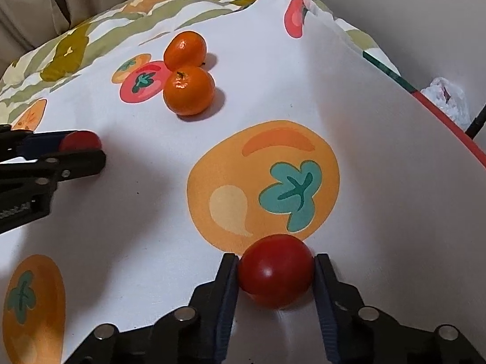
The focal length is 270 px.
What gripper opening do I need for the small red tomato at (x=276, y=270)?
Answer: 3.0cm
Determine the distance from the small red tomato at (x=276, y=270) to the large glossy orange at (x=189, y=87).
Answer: 12.9cm
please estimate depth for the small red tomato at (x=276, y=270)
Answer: 10.4cm
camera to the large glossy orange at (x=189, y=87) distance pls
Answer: 16.3cm
